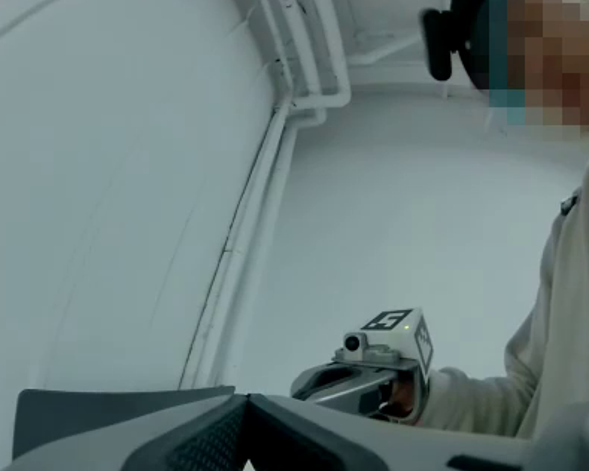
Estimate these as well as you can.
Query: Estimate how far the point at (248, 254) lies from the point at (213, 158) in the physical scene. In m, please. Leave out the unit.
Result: 0.467
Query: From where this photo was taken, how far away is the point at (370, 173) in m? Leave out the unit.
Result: 1.370
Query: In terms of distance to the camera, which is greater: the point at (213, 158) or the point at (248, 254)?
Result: point at (248, 254)
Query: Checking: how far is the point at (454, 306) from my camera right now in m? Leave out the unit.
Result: 0.914
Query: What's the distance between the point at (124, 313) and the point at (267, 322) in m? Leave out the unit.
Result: 0.634
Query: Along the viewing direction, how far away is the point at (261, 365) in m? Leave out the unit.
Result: 0.859
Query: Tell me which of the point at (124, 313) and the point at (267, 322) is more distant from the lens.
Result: point at (267, 322)
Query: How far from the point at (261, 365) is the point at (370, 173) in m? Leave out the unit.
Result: 1.209
